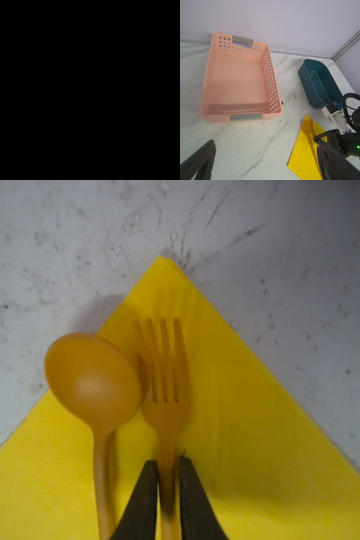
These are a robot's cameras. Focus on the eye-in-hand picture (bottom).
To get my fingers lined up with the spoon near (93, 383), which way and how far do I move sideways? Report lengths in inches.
1 to the left
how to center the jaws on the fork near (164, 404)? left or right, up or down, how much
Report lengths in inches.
0 to the right, 1 up
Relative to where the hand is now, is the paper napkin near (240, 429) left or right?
right
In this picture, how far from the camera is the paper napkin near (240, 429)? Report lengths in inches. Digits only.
3
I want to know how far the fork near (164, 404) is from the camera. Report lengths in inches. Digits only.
3
